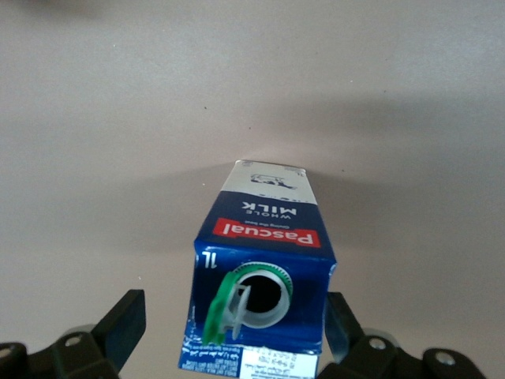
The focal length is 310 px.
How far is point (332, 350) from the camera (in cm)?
13.7
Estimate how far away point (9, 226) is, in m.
0.37
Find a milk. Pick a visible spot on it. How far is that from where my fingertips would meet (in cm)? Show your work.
Where the fingertips would meet: at (235, 308), depth: about 16.4 cm
Milk: at (264, 261), depth: about 14.1 cm
Ahead = object depth - fingertip depth = 14.1 - 16.4 = -2.3 cm
Right of the fingertips: about 1.5 cm
Down from the fingertips: about -3.1 cm
Straight-line distance = sqrt(ahead^2 + right^2 + down^2) = sqrt((-2.3)^2 + 1.5^2 + (-3.1)^2) = 4.1 cm
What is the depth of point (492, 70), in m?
0.29
